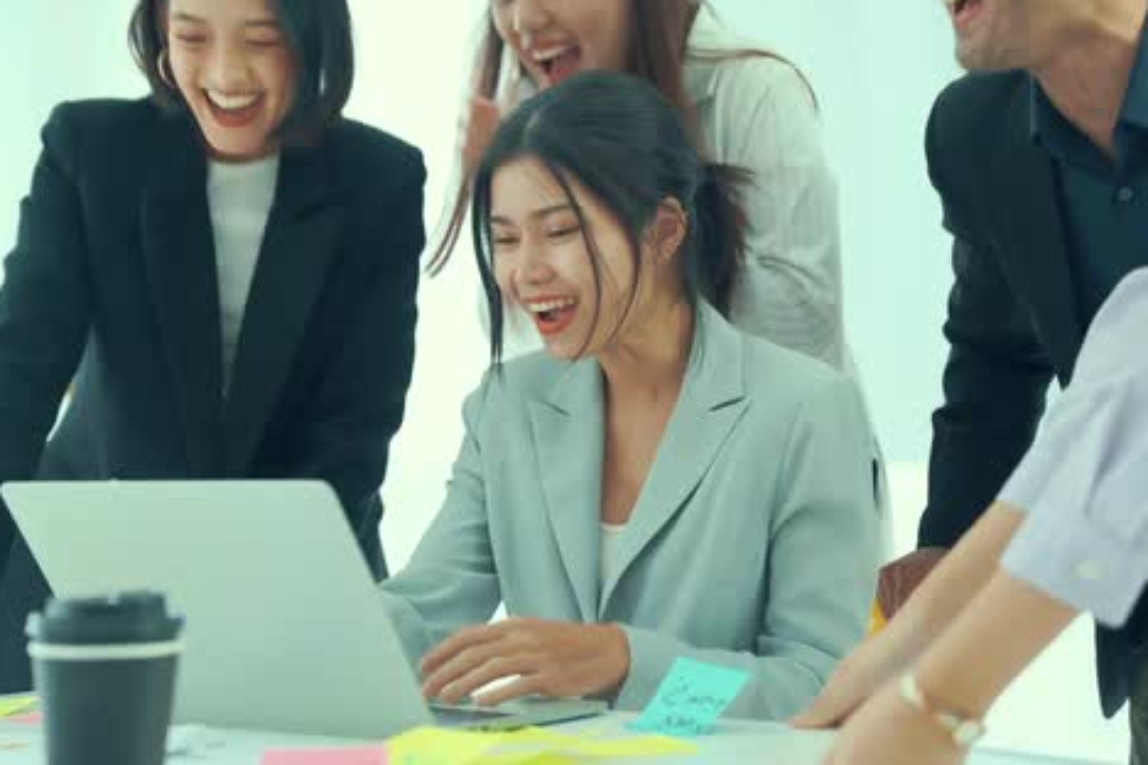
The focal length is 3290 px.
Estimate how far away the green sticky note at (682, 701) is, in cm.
280.8
